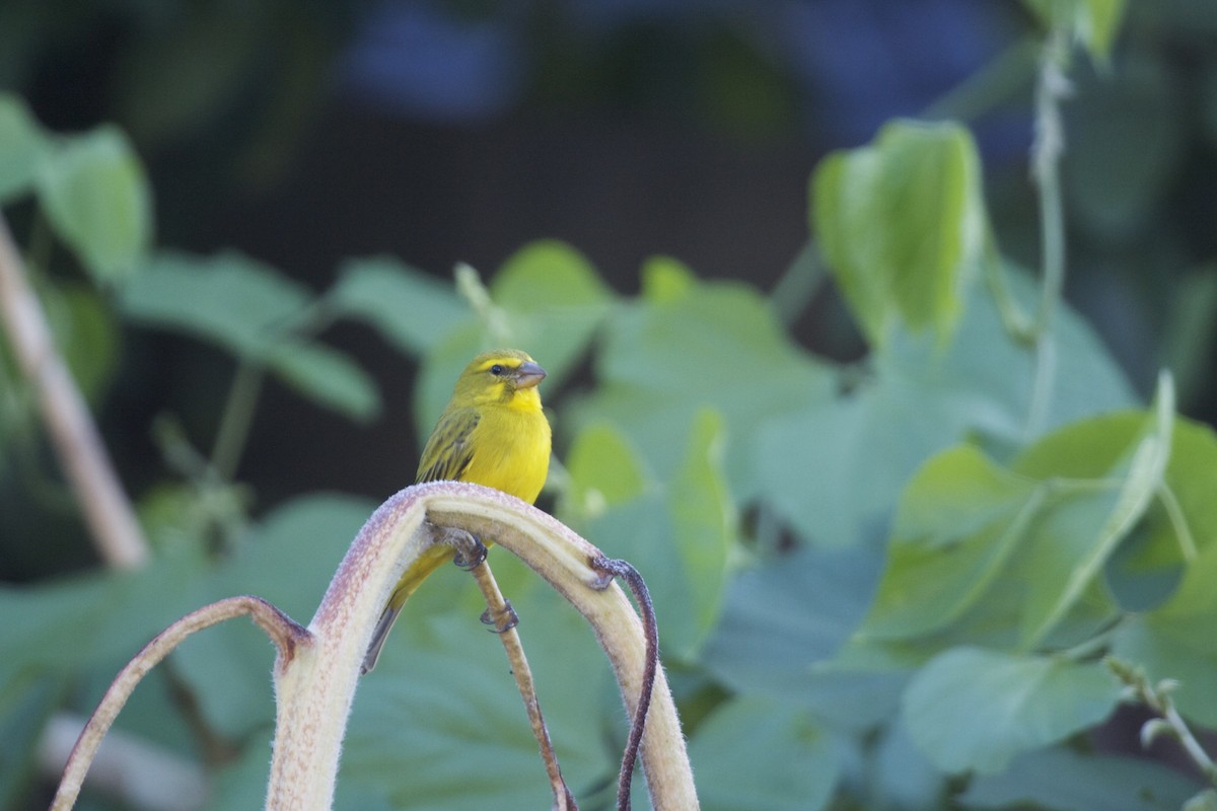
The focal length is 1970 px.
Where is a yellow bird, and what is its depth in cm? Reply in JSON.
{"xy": [480, 451], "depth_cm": 63.5}
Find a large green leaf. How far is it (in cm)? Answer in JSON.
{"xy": [923, 415], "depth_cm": 91.5}
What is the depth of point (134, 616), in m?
0.971
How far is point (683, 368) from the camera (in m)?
1.007
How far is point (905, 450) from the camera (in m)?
0.899
